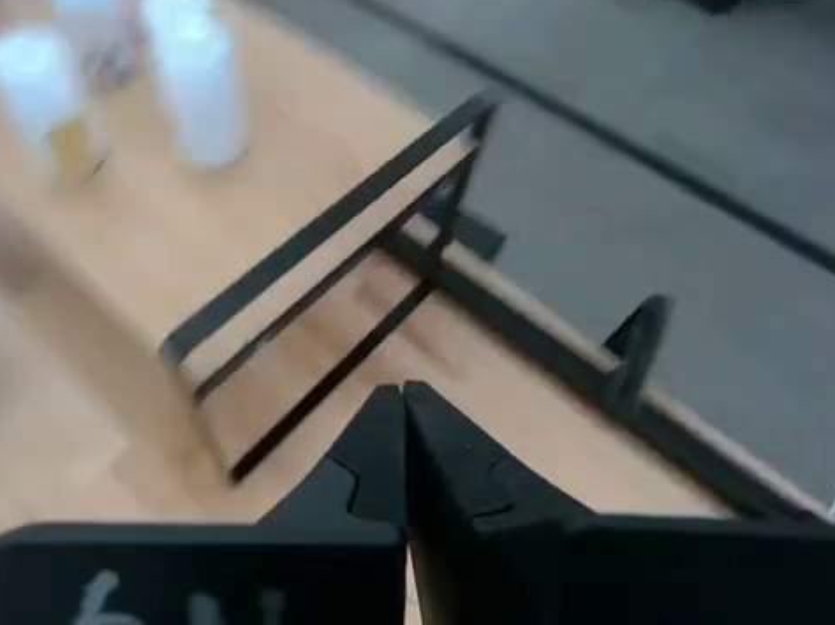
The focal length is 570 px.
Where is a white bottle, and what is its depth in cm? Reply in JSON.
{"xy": [194, 44], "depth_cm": 24.1}
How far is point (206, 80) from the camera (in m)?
0.248
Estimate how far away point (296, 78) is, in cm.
32.6
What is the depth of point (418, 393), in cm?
10.1
